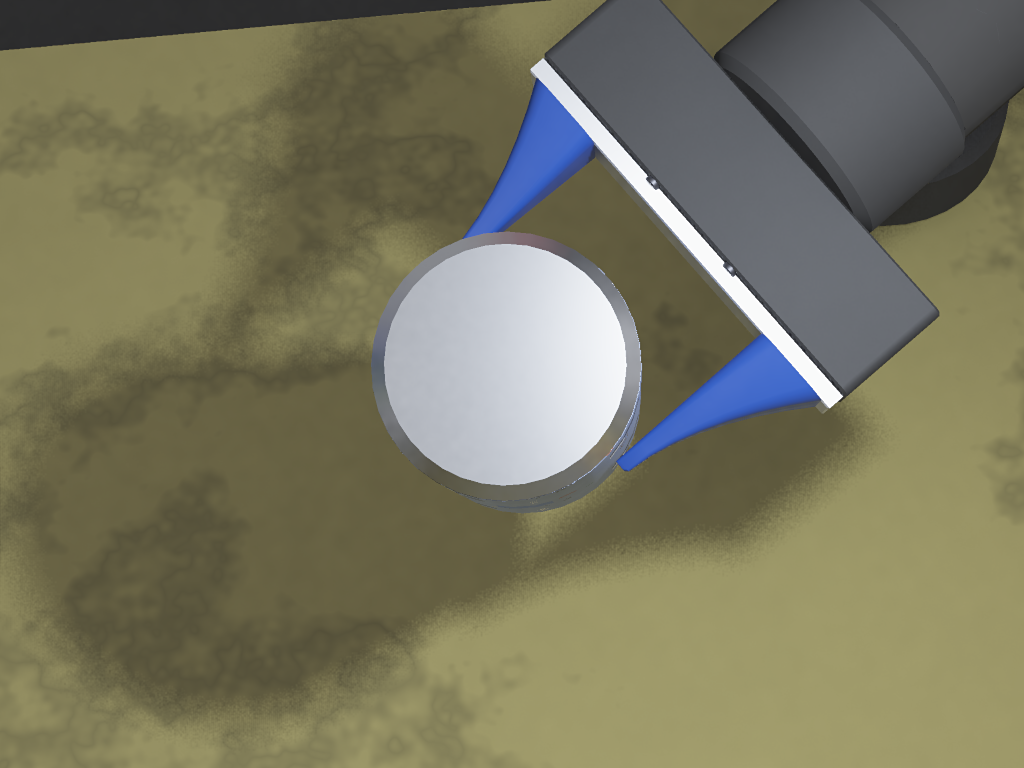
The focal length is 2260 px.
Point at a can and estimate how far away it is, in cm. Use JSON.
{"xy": [509, 371], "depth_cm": 61.4}
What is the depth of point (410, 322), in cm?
61.7
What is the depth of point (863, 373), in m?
0.650
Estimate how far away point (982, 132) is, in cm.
95.4
